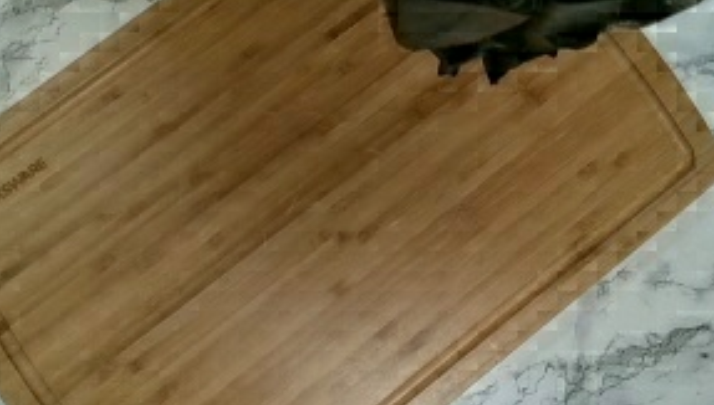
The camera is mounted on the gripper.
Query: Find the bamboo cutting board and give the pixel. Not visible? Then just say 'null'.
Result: (299,237)
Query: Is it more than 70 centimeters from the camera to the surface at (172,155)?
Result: No.
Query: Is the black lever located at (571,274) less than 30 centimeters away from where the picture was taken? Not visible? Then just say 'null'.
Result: null
